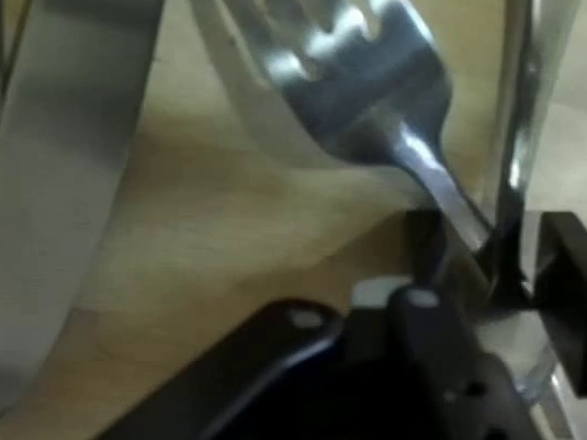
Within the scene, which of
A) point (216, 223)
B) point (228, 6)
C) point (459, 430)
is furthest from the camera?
point (216, 223)

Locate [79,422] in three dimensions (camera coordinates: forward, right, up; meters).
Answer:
(0.183, -0.047, -0.044)

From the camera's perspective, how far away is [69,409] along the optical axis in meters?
0.18

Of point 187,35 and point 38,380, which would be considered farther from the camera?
point 38,380

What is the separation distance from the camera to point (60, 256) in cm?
15.7

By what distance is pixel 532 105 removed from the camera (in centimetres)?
15.6

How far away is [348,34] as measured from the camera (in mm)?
141

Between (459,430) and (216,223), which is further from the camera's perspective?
(216,223)

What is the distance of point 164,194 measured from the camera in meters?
0.16

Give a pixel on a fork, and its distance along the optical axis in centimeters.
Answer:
[372, 83], 14.5 centimeters

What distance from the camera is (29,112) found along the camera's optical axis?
14.1 cm

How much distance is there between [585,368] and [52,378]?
10.9cm

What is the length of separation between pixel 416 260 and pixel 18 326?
79mm

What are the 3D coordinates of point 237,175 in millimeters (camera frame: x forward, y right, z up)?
(159, -11, 9)

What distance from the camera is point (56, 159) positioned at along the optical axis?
147 millimetres

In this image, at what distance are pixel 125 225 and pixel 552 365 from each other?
10.1 cm

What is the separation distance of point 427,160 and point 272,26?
0.04m

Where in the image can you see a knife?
(67, 78)

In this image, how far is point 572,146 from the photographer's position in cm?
16.3
